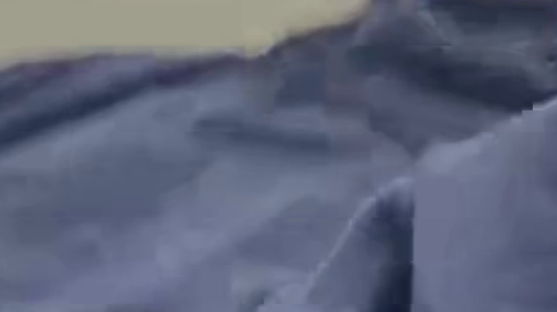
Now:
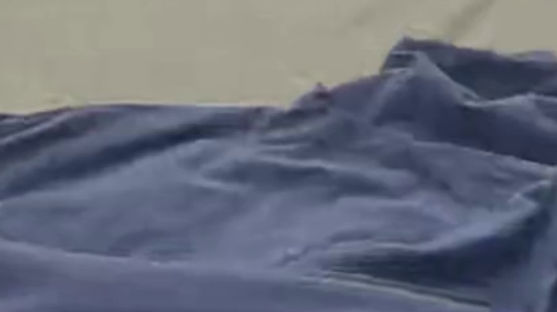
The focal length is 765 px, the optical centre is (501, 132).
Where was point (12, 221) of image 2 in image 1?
out of view
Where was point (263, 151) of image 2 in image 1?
[234, 103]
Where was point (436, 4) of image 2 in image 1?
out of view
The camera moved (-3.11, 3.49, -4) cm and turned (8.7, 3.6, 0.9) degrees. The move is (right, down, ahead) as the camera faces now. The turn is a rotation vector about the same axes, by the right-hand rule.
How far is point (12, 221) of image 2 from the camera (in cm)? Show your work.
Same point in image 1: out of view, so can't triangulate
Estimated depth ≈ 32.6 cm
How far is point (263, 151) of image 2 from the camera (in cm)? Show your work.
Same point in image 1: (234, 103)
Lens distortion: too large to triangulate
Estimated depth ≈ 40.9 cm
